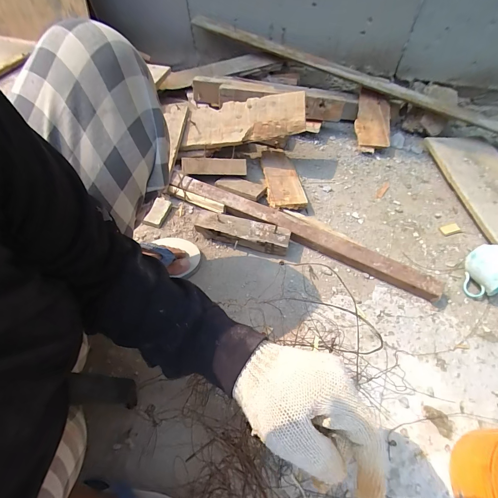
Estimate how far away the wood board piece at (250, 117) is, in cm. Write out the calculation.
Edges: (185, 131), (305, 112)
Physical size ≈ 29.4 cm
Size in pixels = sqrt((305 - 185)^2 + (131 - 112)^2) = 121 px
Focal length ≈ 280 px
Distance from the camera = focal length * physical size / size in pixels = 280 * 29.4 / 121 = 68.0 cm
